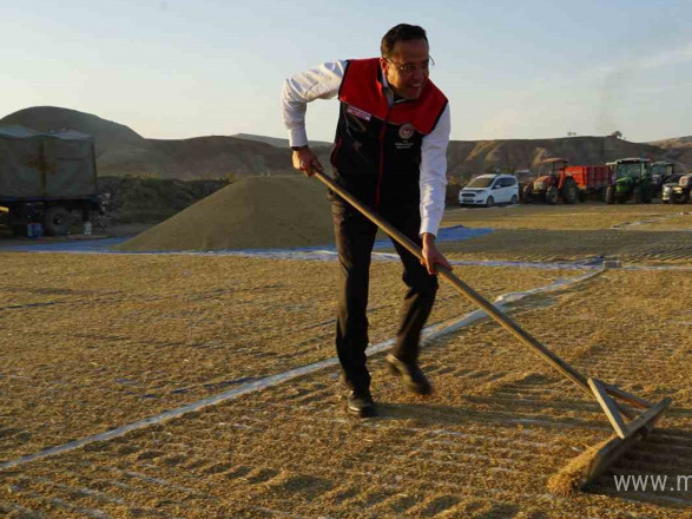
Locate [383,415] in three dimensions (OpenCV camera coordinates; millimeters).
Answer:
(167, 685, 3453)

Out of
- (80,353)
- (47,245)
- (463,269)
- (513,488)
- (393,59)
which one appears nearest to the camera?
(513,488)

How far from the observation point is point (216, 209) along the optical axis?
51.2 ft

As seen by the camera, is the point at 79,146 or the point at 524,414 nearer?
the point at 524,414

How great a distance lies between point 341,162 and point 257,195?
12455mm

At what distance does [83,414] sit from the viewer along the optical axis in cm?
363

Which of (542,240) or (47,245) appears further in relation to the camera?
(47,245)

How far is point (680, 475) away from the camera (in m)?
2.60

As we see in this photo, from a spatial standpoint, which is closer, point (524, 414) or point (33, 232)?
point (524, 414)

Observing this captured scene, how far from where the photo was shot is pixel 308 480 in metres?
2.73

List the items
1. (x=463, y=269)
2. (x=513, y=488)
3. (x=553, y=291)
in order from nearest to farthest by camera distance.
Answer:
(x=513, y=488) < (x=553, y=291) < (x=463, y=269)

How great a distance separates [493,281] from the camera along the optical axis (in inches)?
313

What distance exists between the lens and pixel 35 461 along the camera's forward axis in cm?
303

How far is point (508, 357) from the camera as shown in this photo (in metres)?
4.42

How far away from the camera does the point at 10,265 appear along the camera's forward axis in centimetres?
1144

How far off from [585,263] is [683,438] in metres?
6.56

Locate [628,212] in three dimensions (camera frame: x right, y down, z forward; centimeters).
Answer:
(819, -135, 2223)

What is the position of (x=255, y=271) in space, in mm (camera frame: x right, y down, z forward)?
(-1084, 149, 9597)

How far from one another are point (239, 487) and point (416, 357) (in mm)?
1339

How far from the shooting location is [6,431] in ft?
11.2

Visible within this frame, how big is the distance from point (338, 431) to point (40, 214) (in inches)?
775

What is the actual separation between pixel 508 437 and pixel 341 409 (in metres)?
0.81

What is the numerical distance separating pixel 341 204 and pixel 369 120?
0.43 metres
